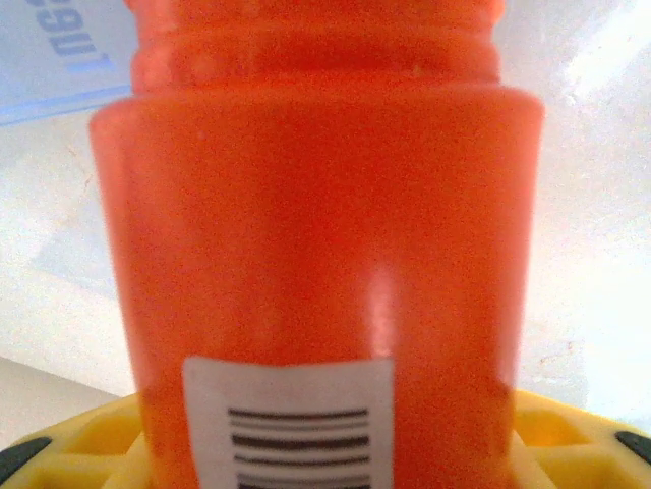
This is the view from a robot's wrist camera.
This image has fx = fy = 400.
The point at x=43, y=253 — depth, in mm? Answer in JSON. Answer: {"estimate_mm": 198}
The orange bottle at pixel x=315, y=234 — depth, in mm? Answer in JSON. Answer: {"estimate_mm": 45}
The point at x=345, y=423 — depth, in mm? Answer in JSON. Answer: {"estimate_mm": 49}
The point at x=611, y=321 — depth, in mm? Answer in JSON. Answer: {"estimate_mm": 141}
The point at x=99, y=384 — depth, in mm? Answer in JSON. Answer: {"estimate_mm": 420}
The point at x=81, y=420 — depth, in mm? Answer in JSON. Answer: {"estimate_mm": 68}
